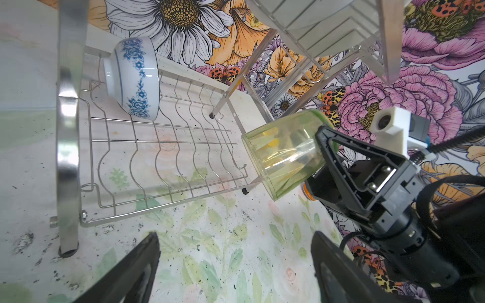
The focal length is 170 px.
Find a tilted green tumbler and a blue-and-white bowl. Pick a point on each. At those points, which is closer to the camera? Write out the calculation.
Tilted green tumbler: pixel (280, 154), depth ≈ 18.4 cm
Blue-and-white bowl: pixel (136, 78), depth ≈ 22.0 cm
Depths: 18.4 < 22.0
Answer: tilted green tumbler
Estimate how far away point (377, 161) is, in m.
0.170
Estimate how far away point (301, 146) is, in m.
0.184
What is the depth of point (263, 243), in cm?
36.5
